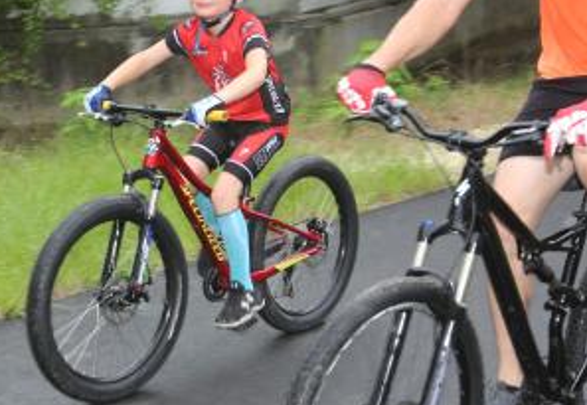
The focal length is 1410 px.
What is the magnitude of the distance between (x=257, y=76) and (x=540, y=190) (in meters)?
1.75

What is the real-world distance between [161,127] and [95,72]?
7.23 m

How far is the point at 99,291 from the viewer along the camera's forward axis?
5.25 meters

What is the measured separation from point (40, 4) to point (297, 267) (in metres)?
6.14

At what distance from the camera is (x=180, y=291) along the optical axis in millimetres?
5602

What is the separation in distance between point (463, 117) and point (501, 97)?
2.53 ft

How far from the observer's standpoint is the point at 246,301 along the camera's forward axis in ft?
18.6

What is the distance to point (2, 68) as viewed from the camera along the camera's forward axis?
468 inches

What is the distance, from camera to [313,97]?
12685mm

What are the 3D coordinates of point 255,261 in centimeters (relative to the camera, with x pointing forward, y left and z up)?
(585, 16, -25)

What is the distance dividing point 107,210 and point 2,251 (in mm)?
1918

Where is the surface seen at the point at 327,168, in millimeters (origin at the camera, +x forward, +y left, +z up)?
(6179, -146, 148)

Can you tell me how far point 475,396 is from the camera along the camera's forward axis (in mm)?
3895

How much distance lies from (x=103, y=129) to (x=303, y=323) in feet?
16.3

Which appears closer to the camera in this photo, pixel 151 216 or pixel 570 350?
pixel 570 350

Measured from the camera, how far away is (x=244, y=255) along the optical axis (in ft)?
18.5

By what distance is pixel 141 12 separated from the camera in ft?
40.6

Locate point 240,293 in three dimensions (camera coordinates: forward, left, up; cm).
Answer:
(569, 22, -37)

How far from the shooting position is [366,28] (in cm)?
1376
